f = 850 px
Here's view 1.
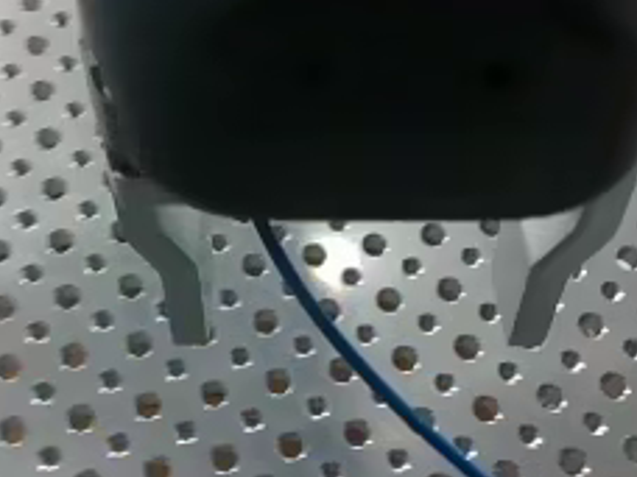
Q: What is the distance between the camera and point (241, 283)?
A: Approx. 26.9 cm
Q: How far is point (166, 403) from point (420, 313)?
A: Approx. 8.3 cm
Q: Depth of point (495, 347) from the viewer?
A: Approx. 26.3 cm
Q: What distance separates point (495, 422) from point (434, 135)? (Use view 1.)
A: Approx. 18.5 cm
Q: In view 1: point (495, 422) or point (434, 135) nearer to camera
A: Point (434, 135)
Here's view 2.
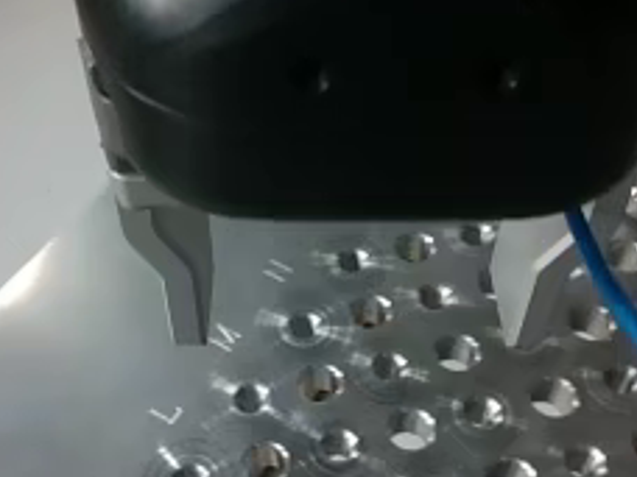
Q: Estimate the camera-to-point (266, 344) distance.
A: Approx. 17.3 cm
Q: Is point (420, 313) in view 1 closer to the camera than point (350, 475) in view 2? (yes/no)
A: No
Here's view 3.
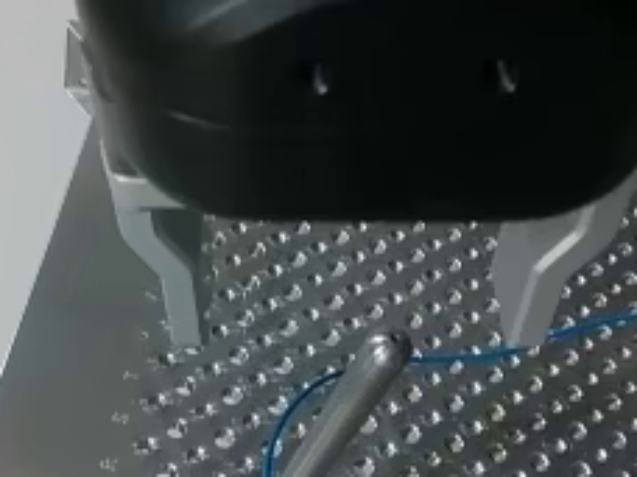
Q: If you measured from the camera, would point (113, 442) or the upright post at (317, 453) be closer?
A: The upright post at (317, 453)
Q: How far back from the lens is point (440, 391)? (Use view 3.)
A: Approx. 38.4 cm
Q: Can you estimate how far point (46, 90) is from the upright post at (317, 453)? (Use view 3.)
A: Approx. 29.0 cm
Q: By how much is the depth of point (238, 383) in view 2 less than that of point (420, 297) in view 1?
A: 10.2 cm
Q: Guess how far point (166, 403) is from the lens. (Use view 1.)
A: Approx. 25.1 cm
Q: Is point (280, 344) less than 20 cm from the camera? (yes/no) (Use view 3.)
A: No
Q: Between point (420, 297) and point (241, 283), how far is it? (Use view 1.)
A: Approx. 5.7 cm
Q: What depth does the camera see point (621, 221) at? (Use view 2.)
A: Approx. 19.1 cm
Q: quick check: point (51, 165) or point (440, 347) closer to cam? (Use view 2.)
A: Point (440, 347)
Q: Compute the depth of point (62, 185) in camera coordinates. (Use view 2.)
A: Approx. 21.4 cm
